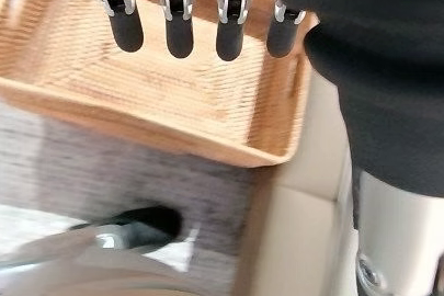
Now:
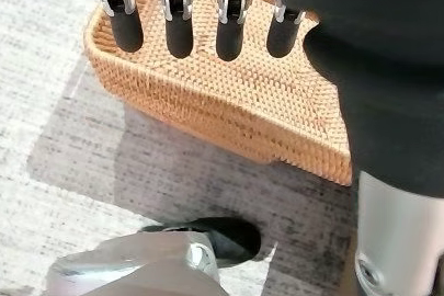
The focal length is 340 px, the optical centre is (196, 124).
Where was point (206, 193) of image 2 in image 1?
[129, 188]
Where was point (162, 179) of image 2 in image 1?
[85, 180]
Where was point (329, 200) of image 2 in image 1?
[243, 179]
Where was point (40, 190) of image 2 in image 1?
out of view
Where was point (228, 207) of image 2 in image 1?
[151, 198]
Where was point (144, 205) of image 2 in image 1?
[68, 207]
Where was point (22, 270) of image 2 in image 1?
out of view
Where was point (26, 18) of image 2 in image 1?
out of view
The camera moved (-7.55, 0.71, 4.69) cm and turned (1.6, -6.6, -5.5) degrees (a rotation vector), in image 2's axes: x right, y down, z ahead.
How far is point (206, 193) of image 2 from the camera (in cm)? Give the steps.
Match in image 1: (129, 188)
Lens distortion: small
Corrected for the turn = (129, 188) rotated by (-1.6, 6.6, 5.5) degrees = (162, 192)
Disparity in x = 162 − 206 = -44 px
Pixels from centre = 162 − 196 = -34 px
Depth = (focal length × move right − pixels from centre × move ahead) / disparity = (340 × (-7.55) − (-34) × 4.69) / (-44) = (-2567 − (-159.46)) / (-44) = -2407.54 / (-44) = 54.7 cm
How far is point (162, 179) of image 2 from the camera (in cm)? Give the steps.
Match in image 1: (85, 180)
Lens distortion: small
Corrected for the turn = (85, 180) rotated by (-1.6, 6.6, 5.5) degrees = (121, 179)
Disparity in x = 121 − 162 = -41 px
Pixels from centre = 121 − 196 = -75 px
Depth = (focal length × move right − pixels from centre × move ahead) / disparity = (340 × (-7.55) − (-75) × 4.69) / (-41) = (-2567 − (-351.75)) / (-41) = -2215.25 / (-41) = 54.0 cm
